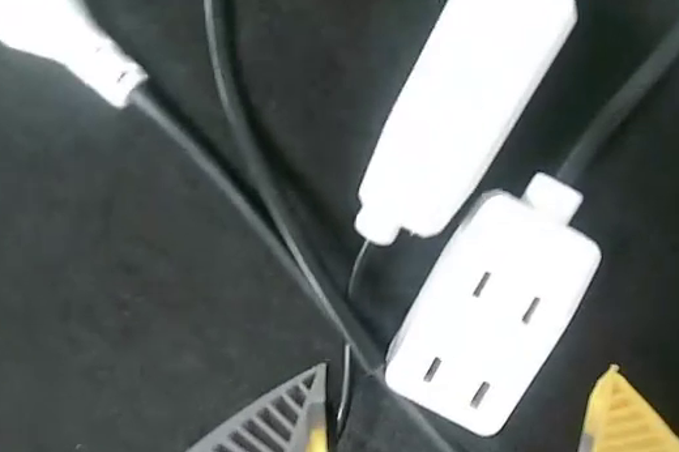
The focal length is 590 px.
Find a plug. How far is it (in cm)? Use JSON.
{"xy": [503, 290], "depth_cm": 12.6}
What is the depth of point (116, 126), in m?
0.145
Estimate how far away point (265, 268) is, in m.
0.150
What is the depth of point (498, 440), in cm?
15.6
